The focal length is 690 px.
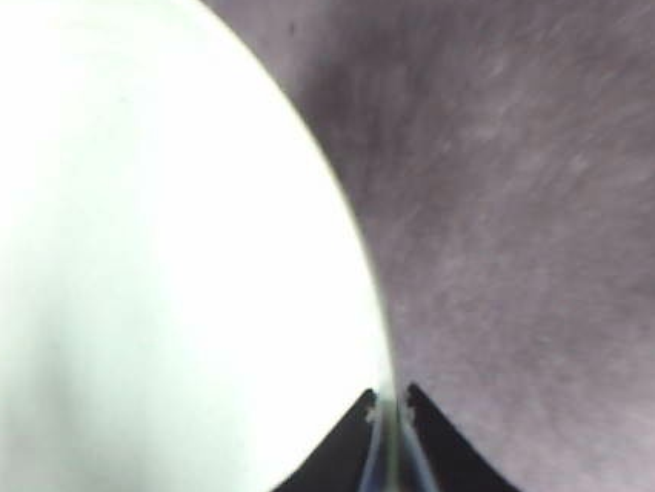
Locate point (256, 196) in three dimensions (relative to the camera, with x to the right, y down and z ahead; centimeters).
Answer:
(-1.7, -1.2, 16.6)

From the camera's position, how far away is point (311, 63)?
33.5cm

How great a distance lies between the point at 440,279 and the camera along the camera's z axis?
11.36 inches

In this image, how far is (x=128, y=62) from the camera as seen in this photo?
0.18m

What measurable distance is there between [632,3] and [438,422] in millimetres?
215

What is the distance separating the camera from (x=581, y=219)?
0.856 ft

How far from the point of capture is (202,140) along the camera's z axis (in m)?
0.17

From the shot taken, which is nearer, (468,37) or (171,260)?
(171,260)

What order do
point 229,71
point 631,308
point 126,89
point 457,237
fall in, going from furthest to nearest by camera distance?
point 457,237, point 631,308, point 126,89, point 229,71

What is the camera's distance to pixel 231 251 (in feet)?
0.57

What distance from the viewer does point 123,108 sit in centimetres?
18.4

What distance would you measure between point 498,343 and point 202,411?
0.436ft

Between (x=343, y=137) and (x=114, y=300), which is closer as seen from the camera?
(x=114, y=300)

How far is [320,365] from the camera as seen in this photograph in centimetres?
15.9

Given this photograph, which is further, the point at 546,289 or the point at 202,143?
the point at 546,289

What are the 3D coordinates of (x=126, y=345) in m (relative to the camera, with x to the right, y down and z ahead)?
(-0.056, 0.028, 0.202)

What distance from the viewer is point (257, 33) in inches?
13.94

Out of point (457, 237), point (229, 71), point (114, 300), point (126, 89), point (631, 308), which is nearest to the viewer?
point (229, 71)

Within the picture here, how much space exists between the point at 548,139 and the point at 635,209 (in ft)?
0.15

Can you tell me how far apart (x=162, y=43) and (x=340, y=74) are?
167mm

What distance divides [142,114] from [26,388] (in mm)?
94

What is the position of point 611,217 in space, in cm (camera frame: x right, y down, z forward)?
(10.7, -1.1, 25.5)

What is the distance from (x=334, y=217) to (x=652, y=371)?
16.5 centimetres
